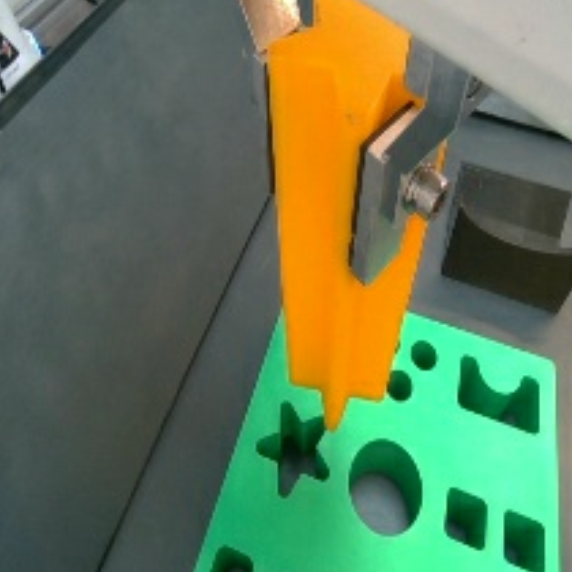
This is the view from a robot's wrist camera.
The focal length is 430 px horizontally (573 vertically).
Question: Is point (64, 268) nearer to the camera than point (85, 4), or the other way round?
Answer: point (64, 268)

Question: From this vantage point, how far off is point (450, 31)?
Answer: 0.075 m

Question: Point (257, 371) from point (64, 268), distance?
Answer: 0.178 m

